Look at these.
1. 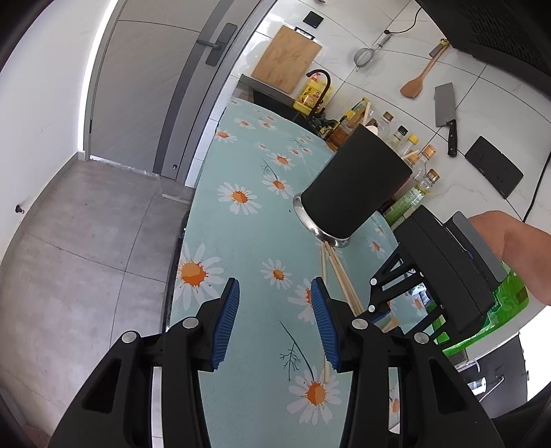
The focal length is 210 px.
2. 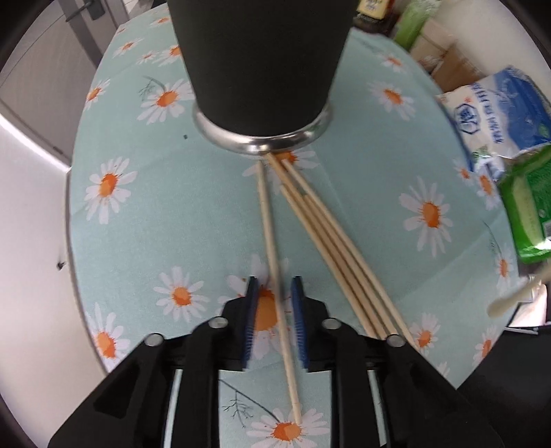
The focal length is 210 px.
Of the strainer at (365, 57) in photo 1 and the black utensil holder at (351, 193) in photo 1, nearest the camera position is the black utensil holder.
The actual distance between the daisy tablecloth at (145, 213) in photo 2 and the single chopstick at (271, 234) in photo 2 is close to 94 millimetres.
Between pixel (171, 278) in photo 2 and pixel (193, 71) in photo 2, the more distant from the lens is pixel (171, 278) in photo 2.
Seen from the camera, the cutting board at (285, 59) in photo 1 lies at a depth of 880 millimetres.
